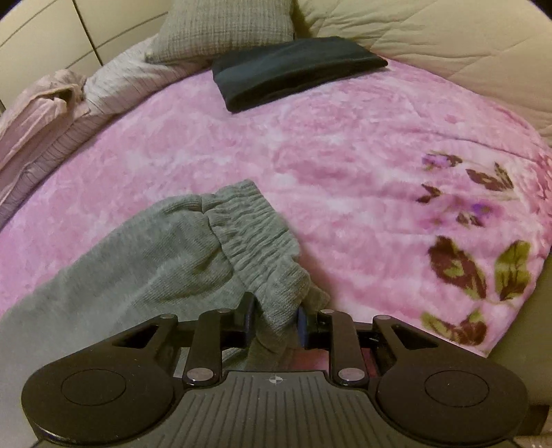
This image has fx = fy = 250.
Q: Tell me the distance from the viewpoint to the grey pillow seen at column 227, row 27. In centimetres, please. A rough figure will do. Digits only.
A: 50
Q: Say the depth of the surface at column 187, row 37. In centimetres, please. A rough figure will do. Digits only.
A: 50
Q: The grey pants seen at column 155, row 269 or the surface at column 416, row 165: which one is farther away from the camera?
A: surface at column 416, row 165
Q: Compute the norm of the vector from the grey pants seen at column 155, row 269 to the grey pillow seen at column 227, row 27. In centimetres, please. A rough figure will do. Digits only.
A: 64
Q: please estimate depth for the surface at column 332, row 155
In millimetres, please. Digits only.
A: 283
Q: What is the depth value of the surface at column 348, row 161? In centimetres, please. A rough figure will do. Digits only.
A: 27
